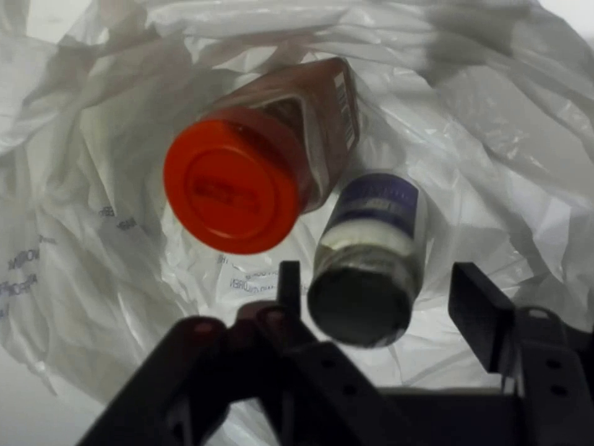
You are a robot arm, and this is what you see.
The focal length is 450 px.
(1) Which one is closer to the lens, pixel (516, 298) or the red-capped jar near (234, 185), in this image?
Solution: The closer one is the red-capped jar near (234, 185).
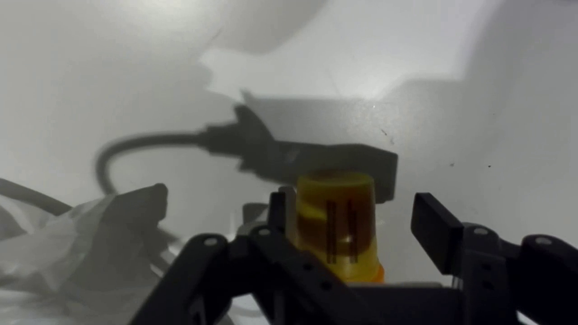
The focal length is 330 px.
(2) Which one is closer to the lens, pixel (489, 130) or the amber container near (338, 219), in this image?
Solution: The closer one is the amber container near (338, 219).
